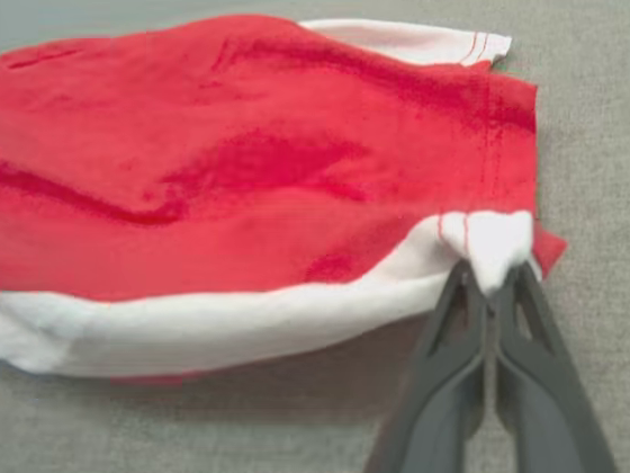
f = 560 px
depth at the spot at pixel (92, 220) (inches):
9
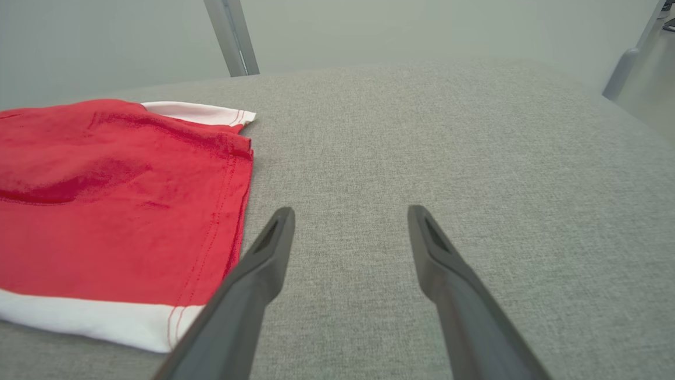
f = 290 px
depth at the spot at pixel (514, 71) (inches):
13
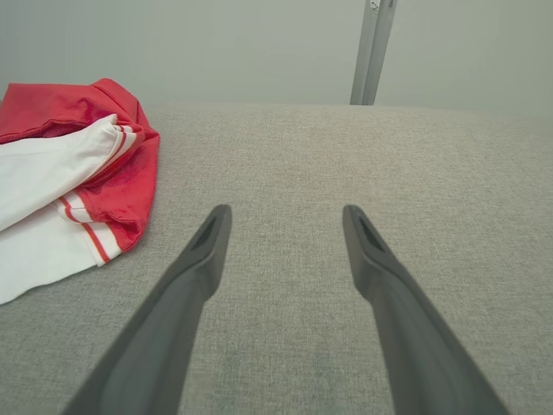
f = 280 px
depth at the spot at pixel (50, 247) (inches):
8
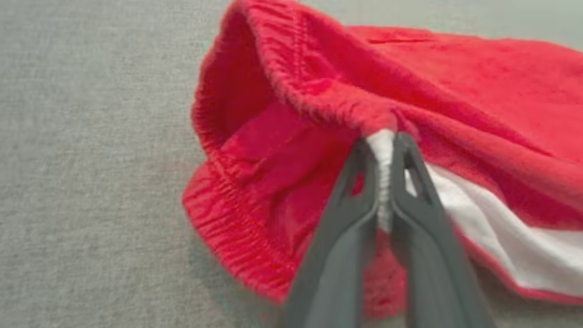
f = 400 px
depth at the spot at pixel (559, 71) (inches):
8
